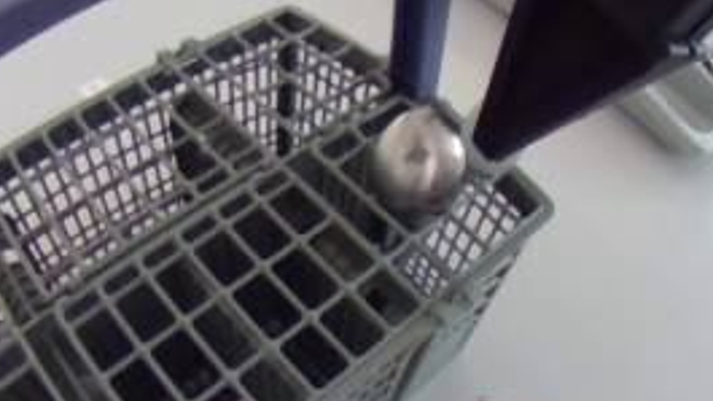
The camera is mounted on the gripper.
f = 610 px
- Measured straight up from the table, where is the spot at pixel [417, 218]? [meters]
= 0.120
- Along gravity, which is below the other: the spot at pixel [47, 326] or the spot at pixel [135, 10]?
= spot at pixel [135, 10]
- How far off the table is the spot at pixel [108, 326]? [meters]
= 0.117
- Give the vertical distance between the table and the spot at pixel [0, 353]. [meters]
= 0.122
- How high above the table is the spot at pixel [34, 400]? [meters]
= 0.119
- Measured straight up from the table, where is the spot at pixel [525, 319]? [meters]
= 0.000
